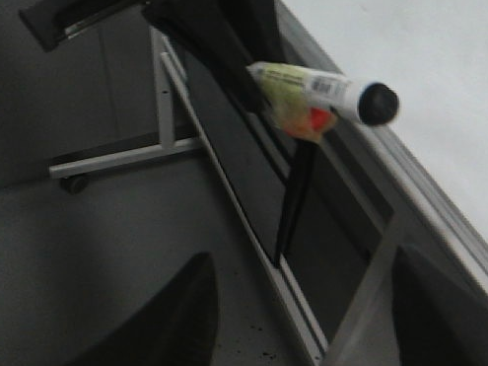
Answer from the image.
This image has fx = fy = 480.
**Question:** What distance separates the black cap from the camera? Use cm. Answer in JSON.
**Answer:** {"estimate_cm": 18.3}

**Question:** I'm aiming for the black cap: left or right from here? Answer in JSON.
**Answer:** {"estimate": "right"}

